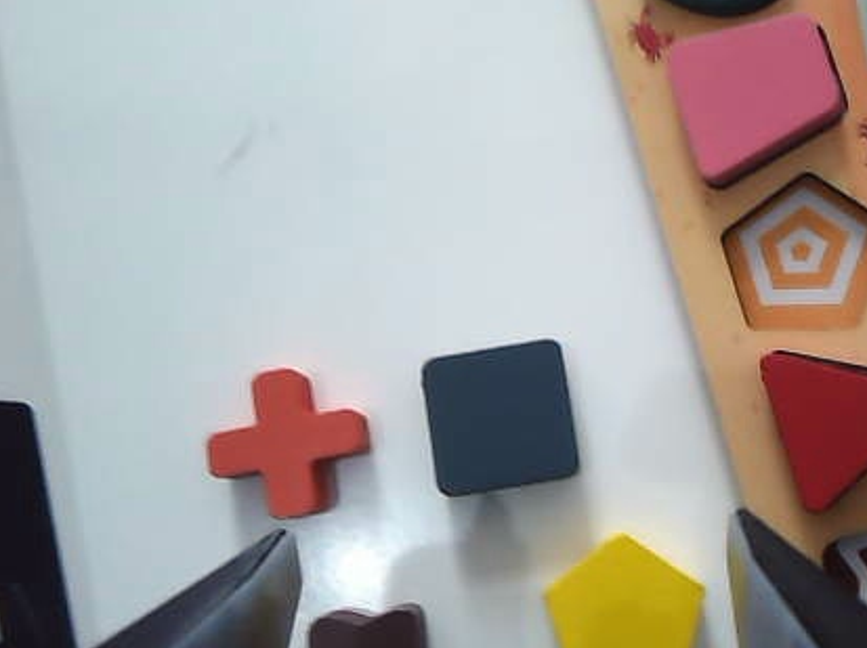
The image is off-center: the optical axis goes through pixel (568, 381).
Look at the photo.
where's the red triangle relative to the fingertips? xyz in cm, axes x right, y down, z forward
6.6, -1.7, 6.6

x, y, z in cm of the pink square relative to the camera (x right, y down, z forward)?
4.2, -6.5, 21.2

